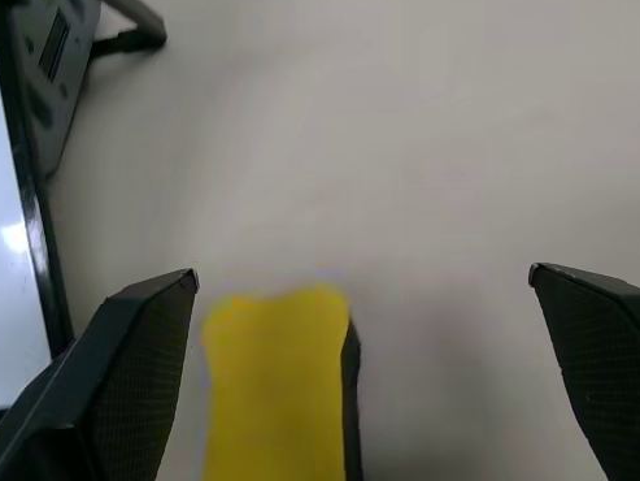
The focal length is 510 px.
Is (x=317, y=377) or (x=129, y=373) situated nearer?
(x=129, y=373)

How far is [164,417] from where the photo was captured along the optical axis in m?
0.083

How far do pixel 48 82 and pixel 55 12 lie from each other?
0.090 ft

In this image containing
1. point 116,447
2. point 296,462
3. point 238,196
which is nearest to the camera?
point 116,447

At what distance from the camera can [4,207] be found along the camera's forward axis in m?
0.132

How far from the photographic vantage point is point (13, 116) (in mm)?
132

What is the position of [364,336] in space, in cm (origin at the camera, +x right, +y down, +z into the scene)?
(1.2, 2.6, 14.3)

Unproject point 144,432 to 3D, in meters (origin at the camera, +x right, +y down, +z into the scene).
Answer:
(-0.025, 0.028, 0.073)

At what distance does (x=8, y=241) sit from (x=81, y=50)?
10.5 cm

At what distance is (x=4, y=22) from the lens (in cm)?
13.3

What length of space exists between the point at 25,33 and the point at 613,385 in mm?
191

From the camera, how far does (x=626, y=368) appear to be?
74 millimetres

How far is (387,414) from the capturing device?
5.20 inches

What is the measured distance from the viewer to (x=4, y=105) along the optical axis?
133 millimetres

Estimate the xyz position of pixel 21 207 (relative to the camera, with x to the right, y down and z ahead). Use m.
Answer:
(-0.078, -0.009, 0.131)

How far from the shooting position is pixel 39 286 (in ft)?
0.427

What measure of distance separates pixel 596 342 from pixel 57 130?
0.597 ft

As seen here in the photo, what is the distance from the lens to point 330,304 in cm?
13.1

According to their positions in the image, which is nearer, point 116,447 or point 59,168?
point 116,447

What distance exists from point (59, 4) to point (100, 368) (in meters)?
0.174

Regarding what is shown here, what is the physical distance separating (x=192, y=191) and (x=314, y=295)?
69 mm

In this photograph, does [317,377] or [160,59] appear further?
[160,59]

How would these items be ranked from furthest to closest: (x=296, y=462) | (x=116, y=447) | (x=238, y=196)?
(x=238, y=196), (x=296, y=462), (x=116, y=447)
